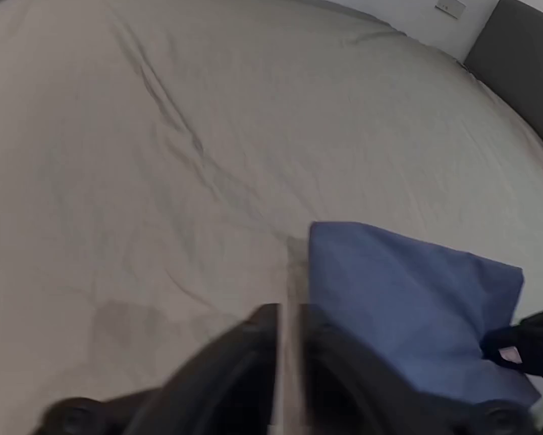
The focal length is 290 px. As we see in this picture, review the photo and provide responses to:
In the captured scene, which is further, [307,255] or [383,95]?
[383,95]

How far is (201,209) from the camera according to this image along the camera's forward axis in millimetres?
233

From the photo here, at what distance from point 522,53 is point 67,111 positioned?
5.338 ft

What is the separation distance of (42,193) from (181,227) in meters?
0.129

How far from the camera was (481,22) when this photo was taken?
1.025 meters

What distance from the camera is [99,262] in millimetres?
182

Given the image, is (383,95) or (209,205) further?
(383,95)

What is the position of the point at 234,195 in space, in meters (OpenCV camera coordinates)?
(-0.032, -0.019, 0.251)

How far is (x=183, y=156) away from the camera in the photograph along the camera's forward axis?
0.855 feet

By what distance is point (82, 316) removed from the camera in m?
0.158

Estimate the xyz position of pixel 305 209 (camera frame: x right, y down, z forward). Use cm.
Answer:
(3.1, -0.7, 26.5)

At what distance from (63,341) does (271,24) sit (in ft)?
2.278

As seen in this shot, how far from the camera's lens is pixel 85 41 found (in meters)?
0.338

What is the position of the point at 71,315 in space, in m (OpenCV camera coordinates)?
(-0.132, 0.068, 0.156)

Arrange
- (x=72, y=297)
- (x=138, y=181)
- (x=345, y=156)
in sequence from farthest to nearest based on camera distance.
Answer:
1. (x=345, y=156)
2. (x=138, y=181)
3. (x=72, y=297)

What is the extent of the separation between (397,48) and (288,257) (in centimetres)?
95.2

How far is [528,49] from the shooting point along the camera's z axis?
0.787 metres

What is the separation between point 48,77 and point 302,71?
39.6cm

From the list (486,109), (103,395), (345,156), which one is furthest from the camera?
(486,109)

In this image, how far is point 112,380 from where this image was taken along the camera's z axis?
142mm

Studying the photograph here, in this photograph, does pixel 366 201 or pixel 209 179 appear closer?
pixel 209 179

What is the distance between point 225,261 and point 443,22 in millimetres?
1627

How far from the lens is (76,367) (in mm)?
139
